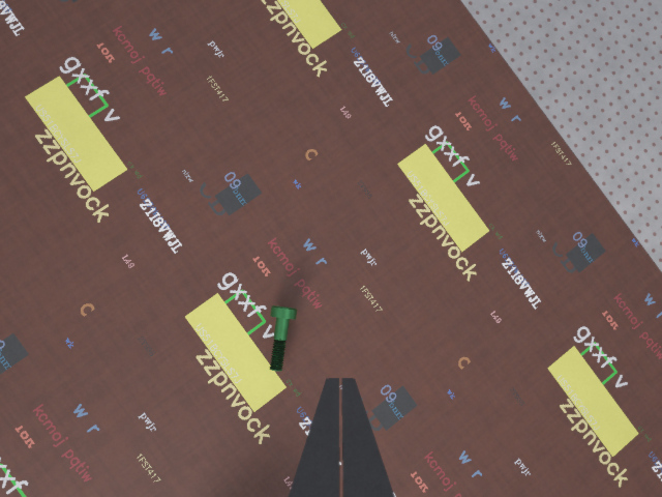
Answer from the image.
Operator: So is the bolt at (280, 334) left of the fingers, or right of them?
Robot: left
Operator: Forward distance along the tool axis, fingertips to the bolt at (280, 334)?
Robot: 129 millimetres
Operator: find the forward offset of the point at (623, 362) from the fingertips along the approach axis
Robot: 156 millimetres
